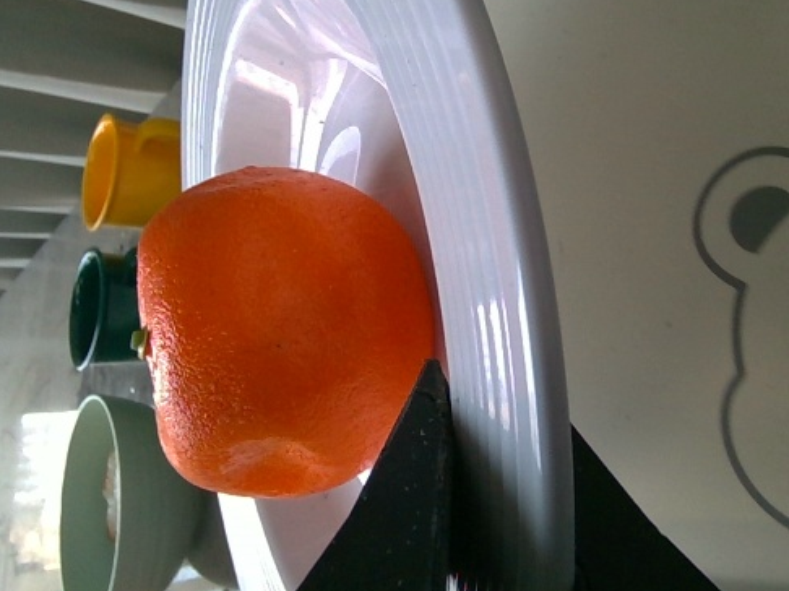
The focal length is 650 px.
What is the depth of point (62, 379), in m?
0.710
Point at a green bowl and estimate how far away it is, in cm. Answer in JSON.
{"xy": [124, 429], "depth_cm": 36.0}
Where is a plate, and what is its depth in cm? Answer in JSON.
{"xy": [344, 56], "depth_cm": 15.3}
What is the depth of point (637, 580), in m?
0.060
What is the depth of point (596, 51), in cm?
20.2
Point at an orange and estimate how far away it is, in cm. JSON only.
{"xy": [286, 307], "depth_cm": 11.7}
